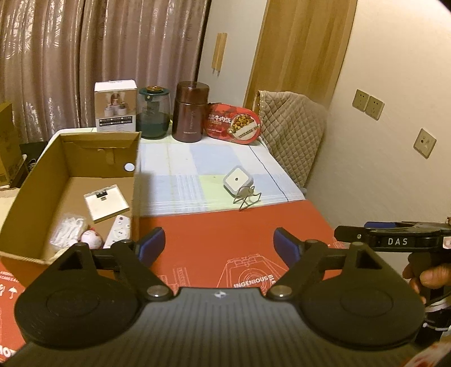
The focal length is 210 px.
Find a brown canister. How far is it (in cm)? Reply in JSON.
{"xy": [190, 113], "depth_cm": 65.2}
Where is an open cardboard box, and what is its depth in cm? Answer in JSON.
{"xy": [70, 141], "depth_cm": 40.0}
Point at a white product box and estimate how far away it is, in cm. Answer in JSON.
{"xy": [115, 110], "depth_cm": 55.9}
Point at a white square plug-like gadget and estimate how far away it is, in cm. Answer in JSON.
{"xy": [237, 179], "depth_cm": 52.4}
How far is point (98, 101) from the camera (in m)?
0.512
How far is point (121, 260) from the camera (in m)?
0.079
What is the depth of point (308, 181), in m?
1.176
